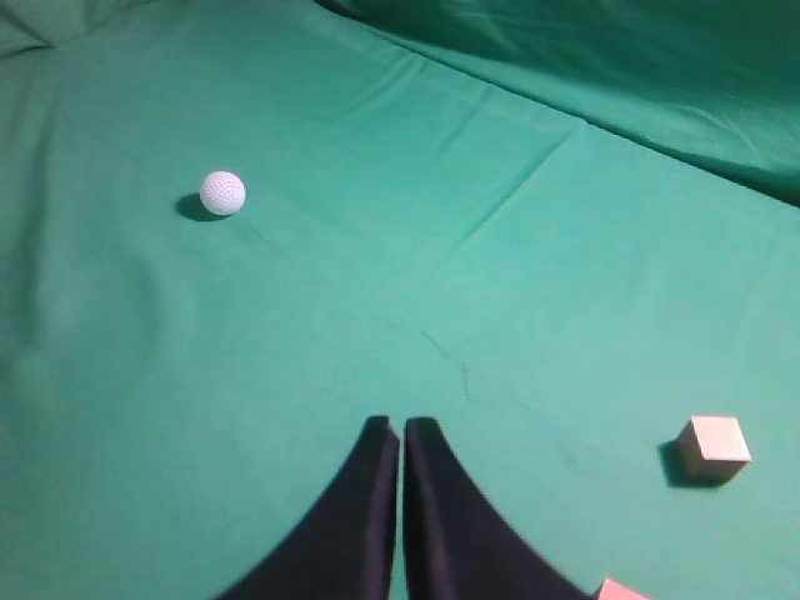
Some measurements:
Question: the golf ball, width
Report lengths in centimetres. Answer in a sentence.
Answer: To grasp the golf ball, the gripper must open about 4 cm.

Question: What distance is the golf ball from the camera at? Report lengths in centimetres. Tell me briefly.
Answer: The scene depth at the golf ball is 56 cm.

